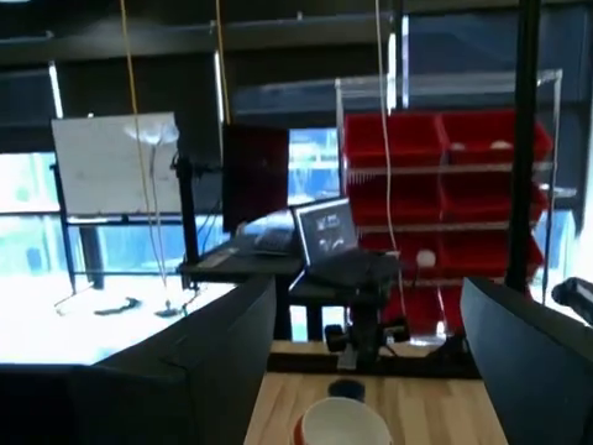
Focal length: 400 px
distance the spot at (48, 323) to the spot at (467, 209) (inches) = 144.6
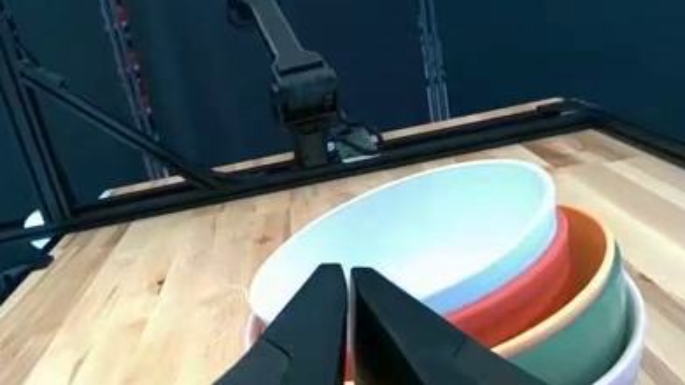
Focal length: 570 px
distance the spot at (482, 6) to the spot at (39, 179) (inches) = 51.2
